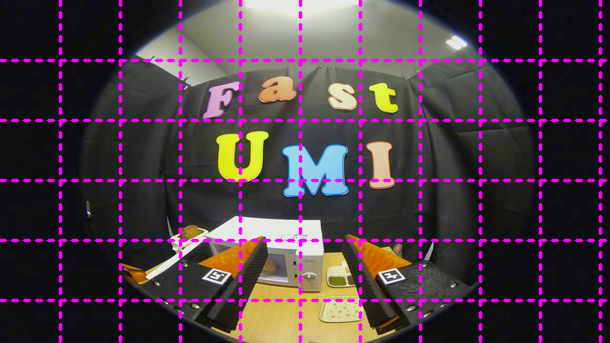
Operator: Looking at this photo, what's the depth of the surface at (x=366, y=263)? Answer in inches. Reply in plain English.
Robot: 3.5 inches or so.
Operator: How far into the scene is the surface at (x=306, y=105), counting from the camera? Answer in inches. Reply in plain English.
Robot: Looks like 30.4 inches.
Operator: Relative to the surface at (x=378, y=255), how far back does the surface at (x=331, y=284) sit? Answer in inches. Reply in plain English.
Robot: 13.0 inches, approximately.
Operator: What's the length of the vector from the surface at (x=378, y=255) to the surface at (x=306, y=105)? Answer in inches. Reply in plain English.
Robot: Just about 33.4 inches.
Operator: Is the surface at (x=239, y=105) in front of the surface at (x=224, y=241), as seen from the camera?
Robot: no
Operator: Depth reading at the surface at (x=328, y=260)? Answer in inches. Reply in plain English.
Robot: 23.8 inches from the camera.
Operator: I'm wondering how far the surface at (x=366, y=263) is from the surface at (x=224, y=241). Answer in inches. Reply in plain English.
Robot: Somewhere around 18.3 inches.
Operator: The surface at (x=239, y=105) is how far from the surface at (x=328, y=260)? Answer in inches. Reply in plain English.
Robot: It comes to 42.4 inches.
